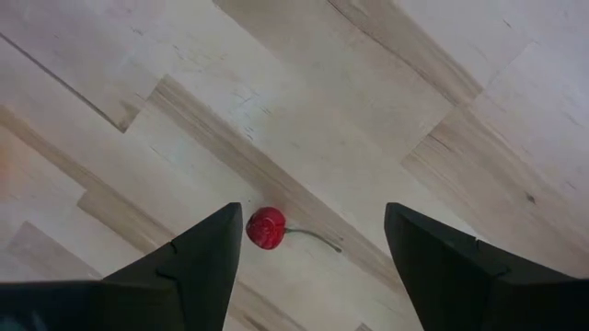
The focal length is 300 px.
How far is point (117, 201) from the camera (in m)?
0.180
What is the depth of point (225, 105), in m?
0.163
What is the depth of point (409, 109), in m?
0.158
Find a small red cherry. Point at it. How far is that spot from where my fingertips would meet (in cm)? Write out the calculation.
Where the fingertips would meet: pixel (322, 216), depth ≈ 10.9 cm
Small red cherry: pixel (267, 223), depth ≈ 16.0 cm
Ahead = object depth - fingertip depth = 16.0 - 10.9 = 5.1 cm
Right of the fingertips ≈ -2.4 cm
Down from the fingertips ≈ 1.2 cm
Total distance = sqrt(ahead^2 + right^2 + down^2) = sqrt(5.1^2 + (-2.4)^2 + 1.2^2) = 5.8 cm
